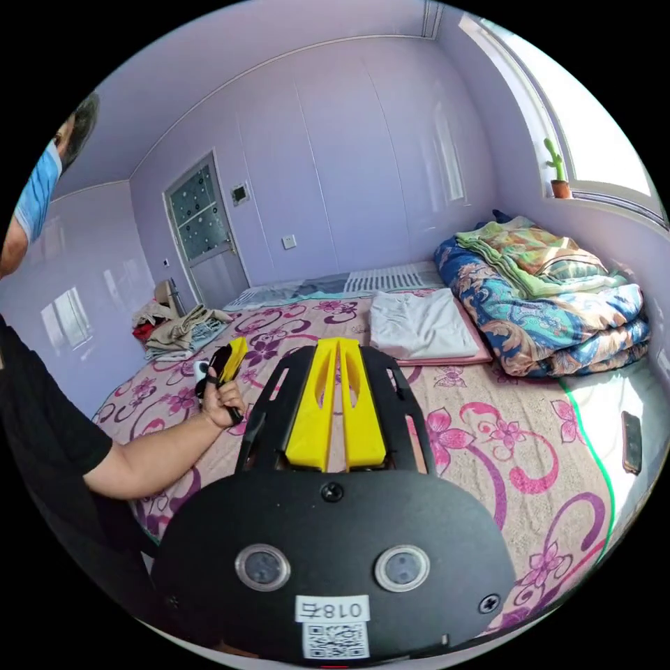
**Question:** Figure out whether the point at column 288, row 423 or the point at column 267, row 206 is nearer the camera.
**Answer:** Closer: the point at column 288, row 423

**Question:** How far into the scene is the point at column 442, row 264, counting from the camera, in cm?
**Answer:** Maybe 101.2 cm.

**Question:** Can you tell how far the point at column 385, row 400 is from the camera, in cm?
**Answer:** I'd say 7.9 cm.

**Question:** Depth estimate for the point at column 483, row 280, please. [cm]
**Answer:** 58.5 cm from the camera.

